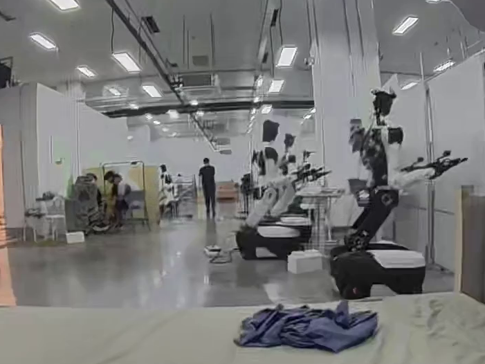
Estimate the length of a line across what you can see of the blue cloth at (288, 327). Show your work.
Physical span ≈ 34.8 cm
Endpoints: (241, 327), (377, 327)
Span in the image = 377 − 241 = 136 px
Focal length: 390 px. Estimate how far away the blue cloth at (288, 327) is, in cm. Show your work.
Distance = focal length × physical span / span in the image = 390 × 34.8 / 136 = 99.8 cm
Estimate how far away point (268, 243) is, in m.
4.272
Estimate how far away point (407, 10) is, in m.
6.734
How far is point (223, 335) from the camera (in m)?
1.008
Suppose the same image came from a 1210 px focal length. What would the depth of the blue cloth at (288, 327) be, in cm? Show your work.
Distance = focal length × physical span / span in the image = 1210 × 34.8 / 136 = 309.6 cm
